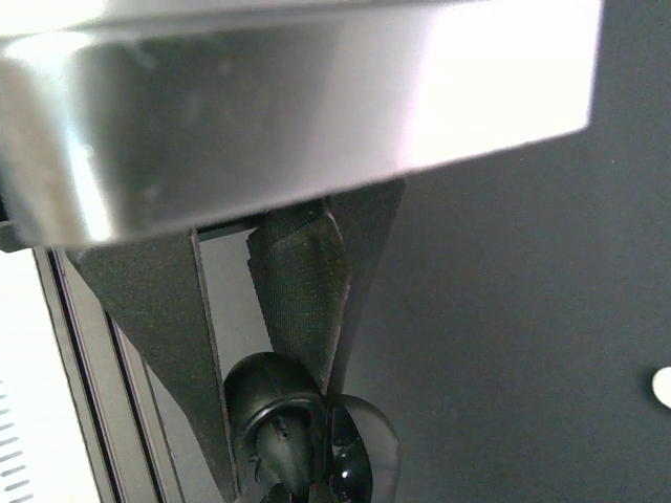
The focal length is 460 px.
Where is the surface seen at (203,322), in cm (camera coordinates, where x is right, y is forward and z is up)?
(-2.6, 8.6, -1.4)

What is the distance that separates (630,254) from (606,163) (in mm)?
101

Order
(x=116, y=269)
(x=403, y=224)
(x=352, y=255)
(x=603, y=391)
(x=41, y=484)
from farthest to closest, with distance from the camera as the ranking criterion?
(x=603, y=391) > (x=403, y=224) > (x=41, y=484) > (x=352, y=255) > (x=116, y=269)

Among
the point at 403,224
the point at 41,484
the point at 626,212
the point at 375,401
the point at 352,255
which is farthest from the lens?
the point at 626,212

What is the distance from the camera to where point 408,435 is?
0.41 metres

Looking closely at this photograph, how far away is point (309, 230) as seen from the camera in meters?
0.10

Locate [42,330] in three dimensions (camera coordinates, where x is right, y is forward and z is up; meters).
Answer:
(-0.228, 0.331, -0.062)

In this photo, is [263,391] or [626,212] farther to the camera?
[626,212]

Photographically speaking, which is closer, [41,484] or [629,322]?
[41,484]

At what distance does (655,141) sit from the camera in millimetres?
551

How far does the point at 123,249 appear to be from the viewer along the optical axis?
73mm

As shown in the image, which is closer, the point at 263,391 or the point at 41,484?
the point at 263,391

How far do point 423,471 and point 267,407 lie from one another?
358 mm

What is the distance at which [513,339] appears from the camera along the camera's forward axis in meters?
0.46

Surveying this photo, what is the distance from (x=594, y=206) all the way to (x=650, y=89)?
0.566 feet

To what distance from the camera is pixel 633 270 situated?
515mm

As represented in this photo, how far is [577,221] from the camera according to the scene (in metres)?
0.50

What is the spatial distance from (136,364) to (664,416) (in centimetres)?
52.6

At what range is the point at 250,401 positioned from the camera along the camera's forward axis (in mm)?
109

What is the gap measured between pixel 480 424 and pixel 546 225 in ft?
0.69

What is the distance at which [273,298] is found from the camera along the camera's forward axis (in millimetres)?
127

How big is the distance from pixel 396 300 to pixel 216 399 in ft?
1.12

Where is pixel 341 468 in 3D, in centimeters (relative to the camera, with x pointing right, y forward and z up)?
(0.1, 11.8, -5.6)
